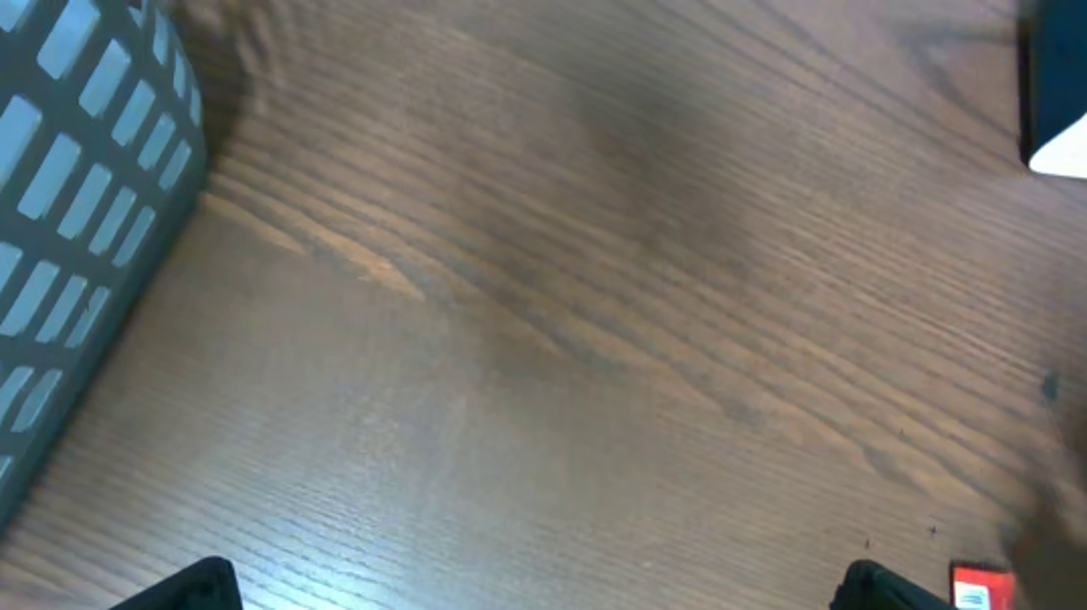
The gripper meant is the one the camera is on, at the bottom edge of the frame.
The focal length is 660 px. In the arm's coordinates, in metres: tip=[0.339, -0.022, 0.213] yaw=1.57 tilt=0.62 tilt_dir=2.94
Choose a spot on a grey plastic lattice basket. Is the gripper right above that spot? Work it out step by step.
Grey plastic lattice basket: at (45, 140)
Spot straight below the gripper: (460, 504)
Gap right in the image ~ -0.132 m
Gap up in the image ~ 0.113 m
Image right, in the arm's axes = (cos(yaw), sin(yaw)) = (cos(1.57), sin(1.57)) = (0.001, 1.000)
Image up, in the arm's axes = (-sin(yaw), cos(yaw)) = (-1.000, 0.001)
Move = gap right * image right + gap up * image up = -0.132 * (0.001, 1.000) + 0.113 * (-1.000, 0.001) = (-0.113, -0.132) m
New position = tip + move = (0.339, -0.022) + (-0.113, -0.132) = (0.226, -0.154) m
Length of the move = sqrt((-0.113)**2 + (-0.132)**2) = 0.174 m
Lined up (within 0.02 m)? 0.174 >= 0.02, so no
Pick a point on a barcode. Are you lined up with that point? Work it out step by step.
Barcode: at (974, 588)
Spot straight below the gripper: (460, 504)
Gap right in the image ~ 0.269 m
Gap up in the image ~ -0.043 m
Image right, in the arm's axes = (cos(yaw), sin(yaw)) = (cos(1.57), sin(1.57)) = (0.001, 1.000)
Image up, in the arm's axes = (-sin(yaw), cos(yaw)) = (-1.000, 0.001)
Move = gap right * image right + gap up * image up = 0.269 * (0.001, 1.000) + (-0.043) * (-1.000, 0.001) = (0.043, 0.269) m
New position = tip + move = (0.339, -0.022) + (0.043, 0.269) = (0.382, 0.247) m
Length of the move = sqrt(0.043**2 + 0.269**2) = 0.272 m
Lined up (within 0.02 m)? 0.272 >= 0.02, so no
